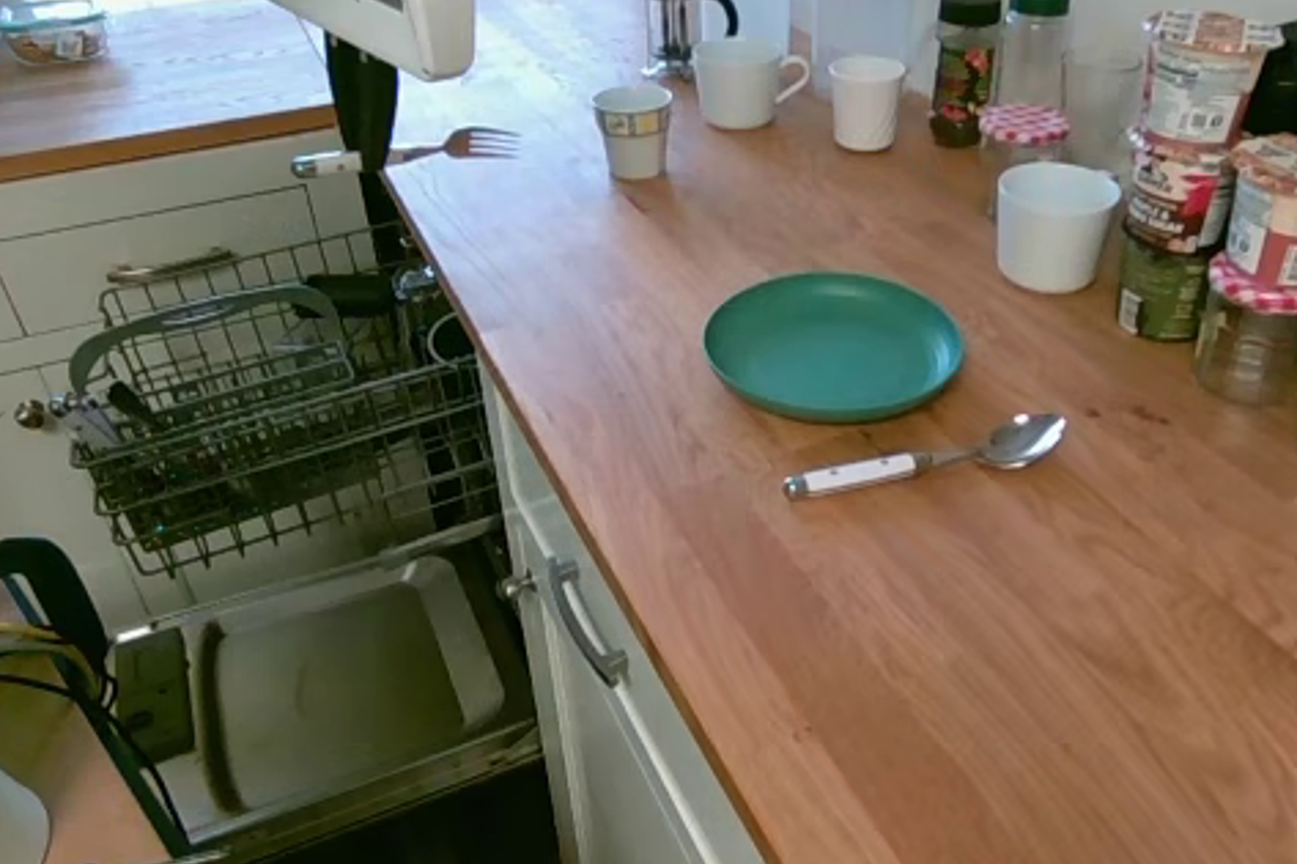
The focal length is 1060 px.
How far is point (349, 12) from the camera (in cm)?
71.5
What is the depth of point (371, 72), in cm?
73.7
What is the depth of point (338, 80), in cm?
76.4
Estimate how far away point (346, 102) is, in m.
0.767
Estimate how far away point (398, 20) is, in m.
0.685
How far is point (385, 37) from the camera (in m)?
0.699
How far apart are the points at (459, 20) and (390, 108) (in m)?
0.119
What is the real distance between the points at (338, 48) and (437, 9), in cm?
12.4
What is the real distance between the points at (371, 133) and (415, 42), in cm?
11.5
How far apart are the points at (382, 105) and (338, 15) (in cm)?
6.7
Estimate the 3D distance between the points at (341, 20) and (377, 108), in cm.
6.4
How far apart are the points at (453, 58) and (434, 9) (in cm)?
3.5
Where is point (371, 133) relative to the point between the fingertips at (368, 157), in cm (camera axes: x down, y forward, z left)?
-1.3, -2.5, -1.1
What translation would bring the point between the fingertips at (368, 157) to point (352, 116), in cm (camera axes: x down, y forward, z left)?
-2.6, -2.2, 0.4
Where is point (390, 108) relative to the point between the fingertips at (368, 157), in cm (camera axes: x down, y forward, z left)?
-3.1, -2.5, -2.5
